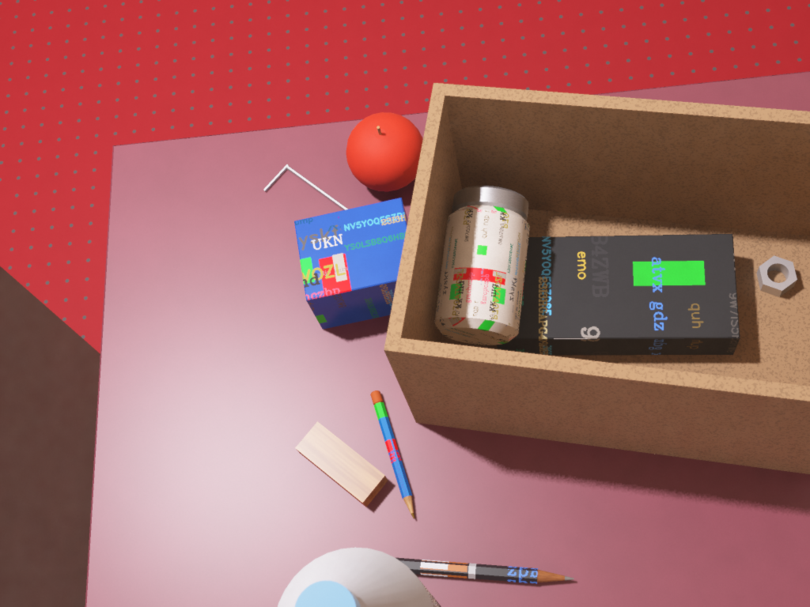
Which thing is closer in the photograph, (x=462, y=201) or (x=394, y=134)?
(x=462, y=201)

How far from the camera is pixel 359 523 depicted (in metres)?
0.869

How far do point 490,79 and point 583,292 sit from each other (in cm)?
89.5

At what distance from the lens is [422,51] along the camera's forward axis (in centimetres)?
173.8

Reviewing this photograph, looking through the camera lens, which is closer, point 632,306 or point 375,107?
point 632,306

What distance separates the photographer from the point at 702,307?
854mm

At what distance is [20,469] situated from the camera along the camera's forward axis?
1.282 m

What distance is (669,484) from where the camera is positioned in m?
0.850

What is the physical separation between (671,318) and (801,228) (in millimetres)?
137

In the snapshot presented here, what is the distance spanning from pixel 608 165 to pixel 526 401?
194 millimetres

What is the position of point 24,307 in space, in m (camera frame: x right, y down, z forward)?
(-0.439, 0.005, 1.329)

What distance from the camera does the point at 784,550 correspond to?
0.822 m

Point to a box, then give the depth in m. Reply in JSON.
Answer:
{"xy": [629, 295], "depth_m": 0.864}

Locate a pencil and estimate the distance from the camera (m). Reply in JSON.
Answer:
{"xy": [392, 450], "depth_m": 0.879}

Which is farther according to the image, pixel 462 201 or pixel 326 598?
pixel 462 201

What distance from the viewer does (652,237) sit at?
87.9 cm

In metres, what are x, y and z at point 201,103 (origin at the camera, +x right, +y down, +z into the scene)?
(-0.311, -0.306, 1.756)

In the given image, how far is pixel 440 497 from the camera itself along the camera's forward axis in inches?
34.20

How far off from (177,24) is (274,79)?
0.197 metres
